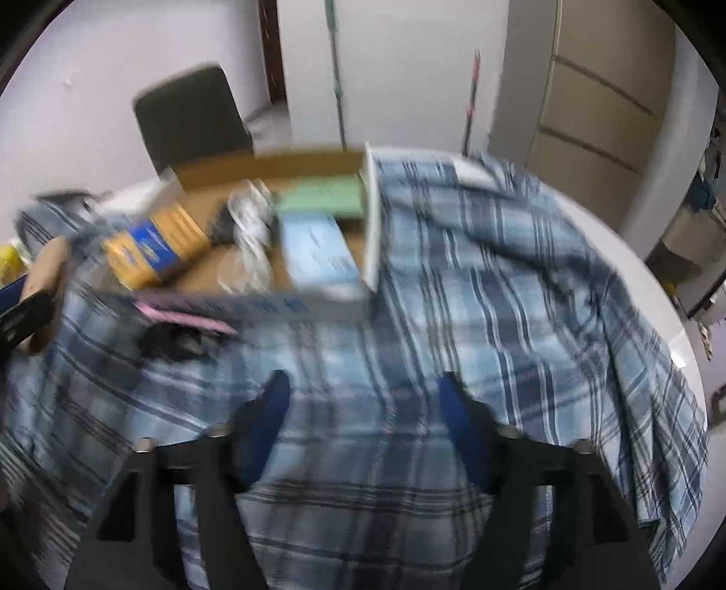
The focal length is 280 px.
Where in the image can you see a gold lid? no gold lid in view
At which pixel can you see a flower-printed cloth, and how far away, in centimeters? not in frame
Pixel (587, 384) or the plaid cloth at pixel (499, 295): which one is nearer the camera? pixel (587, 384)
